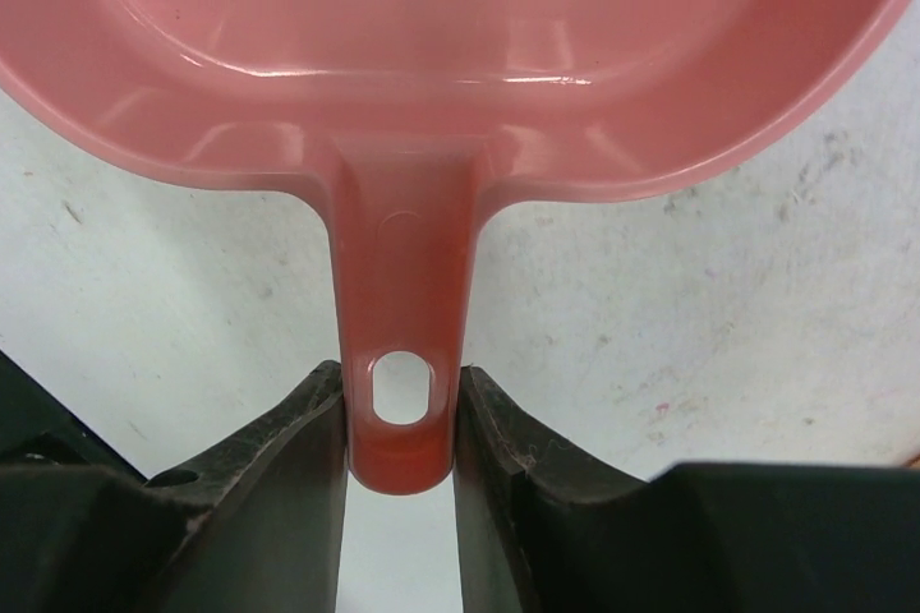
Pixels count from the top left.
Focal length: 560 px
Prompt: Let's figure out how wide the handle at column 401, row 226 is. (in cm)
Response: The span of the handle at column 401, row 226 from edge to edge is 2.5 cm.

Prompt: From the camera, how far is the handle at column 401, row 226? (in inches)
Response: From the viewpoint of this photo, the handle at column 401, row 226 is 4.1 in away.

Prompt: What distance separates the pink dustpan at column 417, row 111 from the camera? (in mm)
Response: Measured from the camera, the pink dustpan at column 417, row 111 is 108 mm away.

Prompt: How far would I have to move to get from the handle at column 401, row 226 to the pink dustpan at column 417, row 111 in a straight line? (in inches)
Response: As the crow flies, the handle at column 401, row 226 to the pink dustpan at column 417, row 111 is 0.9 in.

